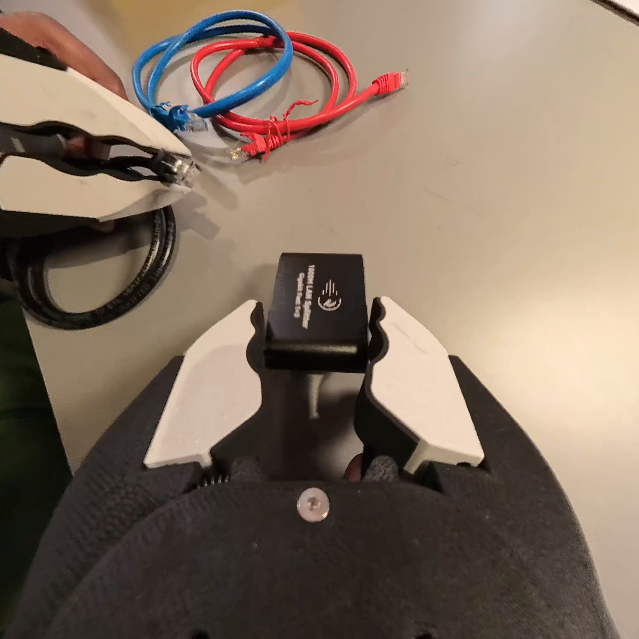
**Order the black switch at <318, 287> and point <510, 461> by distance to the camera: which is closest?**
Point <510, 461>, it seems.

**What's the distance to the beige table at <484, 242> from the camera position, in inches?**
Roughly 7.3in.

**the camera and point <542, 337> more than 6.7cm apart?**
Yes

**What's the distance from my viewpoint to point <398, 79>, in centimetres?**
Looks like 22.1cm.

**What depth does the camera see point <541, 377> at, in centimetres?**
Around 15.5cm.

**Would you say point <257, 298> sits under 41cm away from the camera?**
Yes

